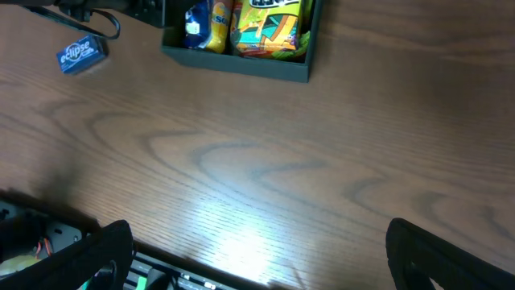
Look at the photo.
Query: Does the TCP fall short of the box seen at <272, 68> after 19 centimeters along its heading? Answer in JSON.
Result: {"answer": true}
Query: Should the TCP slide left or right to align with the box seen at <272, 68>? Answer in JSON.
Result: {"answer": "right"}
